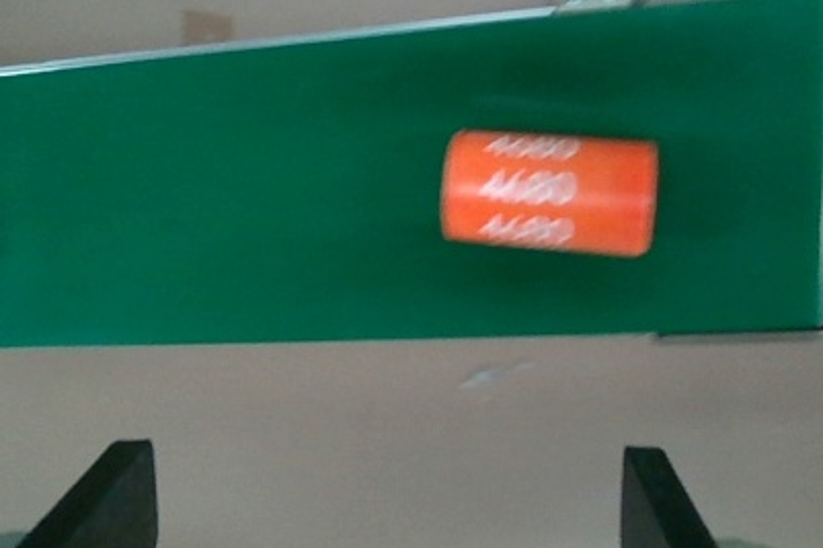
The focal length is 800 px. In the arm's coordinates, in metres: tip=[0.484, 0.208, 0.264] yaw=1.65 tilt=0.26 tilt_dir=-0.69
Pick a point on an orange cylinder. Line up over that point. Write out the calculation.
Orange cylinder: pixel (518, 189)
Going straight down, the gripper lands at: (493, 202)
Offset right in the image ≈ 0.009 m
Offset up in the image ≈ 0.005 m
Image right, in the arm's axes = (cos(yaw), sin(yaw)) = (cos(1.65), sin(1.65)) = (-0.079, 0.997)
Image up, in the arm's axes = (-sin(yaw), cos(yaw)) = (-0.997, -0.079)
Move = offset right × image right + offset up × image up = 0.009 × (-0.079, 0.997) + 0.005 × (-0.997, -0.079) = (-0.006, 0.009) m
New position = tip + move = (0.484, 0.208) + (-0.006, 0.009) = (0.478, 0.217) m
Length of the move = √((-0.006)² + 0.009²) = 0.011 m
Already lined up (within 0.02 m)? 0.011 < 0.02, so yes
